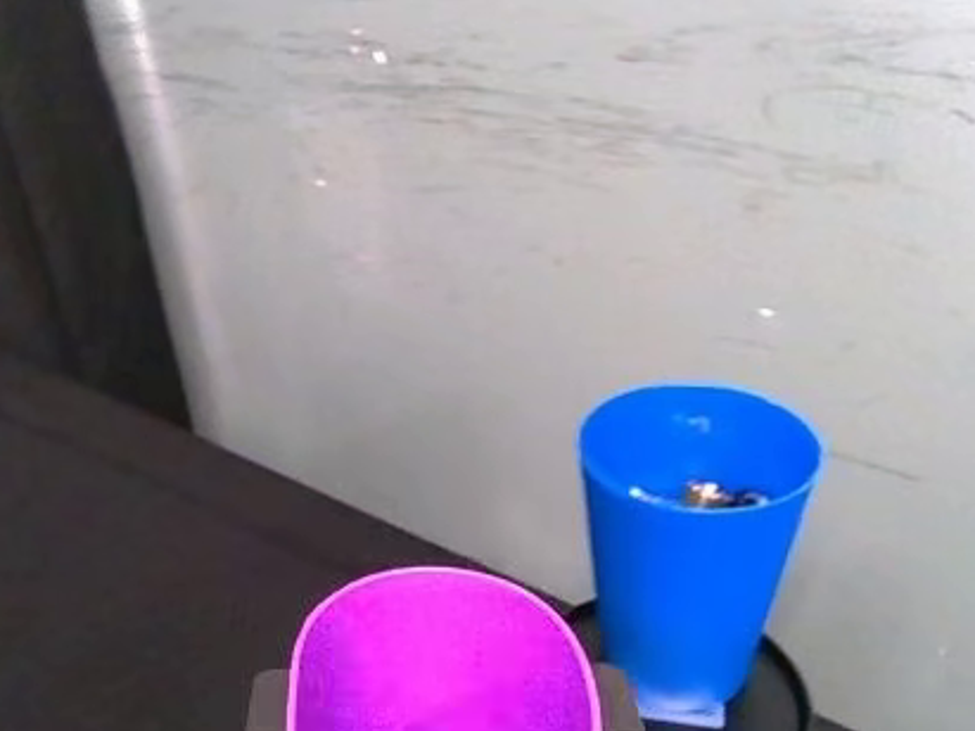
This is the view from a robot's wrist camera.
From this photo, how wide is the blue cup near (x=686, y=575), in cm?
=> 5.0 cm
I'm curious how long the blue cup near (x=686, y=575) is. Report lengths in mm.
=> 94 mm
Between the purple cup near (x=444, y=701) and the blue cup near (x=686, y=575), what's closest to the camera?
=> the purple cup
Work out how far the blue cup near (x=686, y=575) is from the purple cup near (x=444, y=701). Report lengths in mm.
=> 95 mm
